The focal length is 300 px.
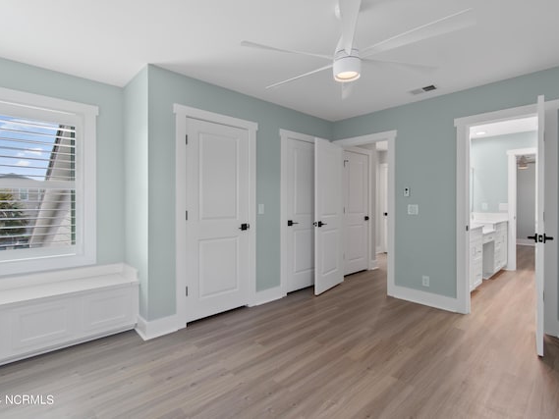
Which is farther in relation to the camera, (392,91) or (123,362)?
(392,91)

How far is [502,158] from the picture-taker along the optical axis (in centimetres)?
551

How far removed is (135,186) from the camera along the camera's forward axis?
305 cm

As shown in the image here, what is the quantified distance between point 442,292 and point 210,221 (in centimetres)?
287

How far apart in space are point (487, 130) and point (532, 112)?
2.46m

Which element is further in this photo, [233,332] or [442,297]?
[442,297]

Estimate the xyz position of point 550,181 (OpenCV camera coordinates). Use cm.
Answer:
(259, -27, 285)

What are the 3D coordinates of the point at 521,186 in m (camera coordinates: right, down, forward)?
(6.94, -0.65, 8.57)

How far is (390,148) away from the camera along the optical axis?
4.05 meters

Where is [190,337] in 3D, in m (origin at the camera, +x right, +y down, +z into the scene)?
(-0.85, 1.21, 2.84)

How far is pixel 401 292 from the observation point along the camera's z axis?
3.95 m

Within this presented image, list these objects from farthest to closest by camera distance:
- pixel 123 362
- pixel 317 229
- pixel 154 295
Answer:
pixel 317 229, pixel 154 295, pixel 123 362

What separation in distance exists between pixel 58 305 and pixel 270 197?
242 centimetres

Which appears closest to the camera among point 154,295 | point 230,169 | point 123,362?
point 123,362

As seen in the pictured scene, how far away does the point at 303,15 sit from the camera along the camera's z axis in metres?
2.06

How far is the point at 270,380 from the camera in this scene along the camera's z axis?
2.16 m

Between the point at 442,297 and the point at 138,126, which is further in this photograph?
the point at 442,297

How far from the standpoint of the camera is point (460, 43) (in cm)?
243

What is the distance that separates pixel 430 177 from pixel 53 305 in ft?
13.6

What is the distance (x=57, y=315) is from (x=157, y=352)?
0.92 m

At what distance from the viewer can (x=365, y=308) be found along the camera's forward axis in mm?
3586

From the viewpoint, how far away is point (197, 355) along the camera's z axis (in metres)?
2.50

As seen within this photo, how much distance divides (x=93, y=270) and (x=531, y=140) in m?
6.91
